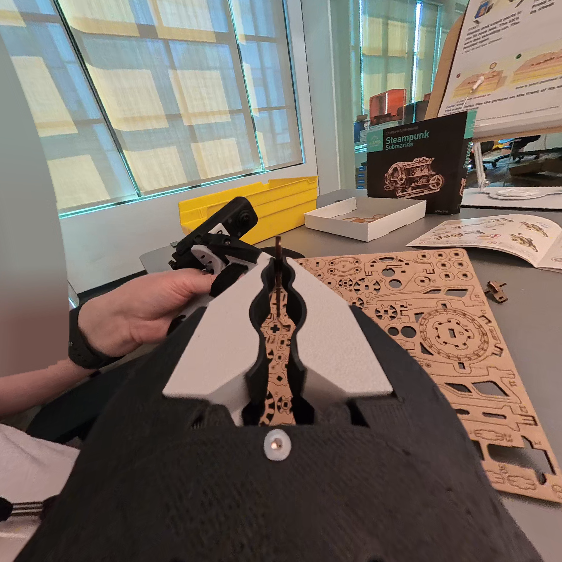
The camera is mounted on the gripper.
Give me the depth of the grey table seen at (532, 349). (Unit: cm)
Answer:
Roughly 17.9 centimeters
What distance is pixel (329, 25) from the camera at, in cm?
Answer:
Roughly 263.1 centimeters
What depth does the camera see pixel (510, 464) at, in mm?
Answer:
Roughly 121 millimeters
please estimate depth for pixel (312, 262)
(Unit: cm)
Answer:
Roughly 24.1 centimeters
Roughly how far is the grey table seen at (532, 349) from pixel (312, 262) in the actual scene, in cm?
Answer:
Roughly 18.5 centimeters
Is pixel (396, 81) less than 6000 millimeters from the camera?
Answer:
Yes
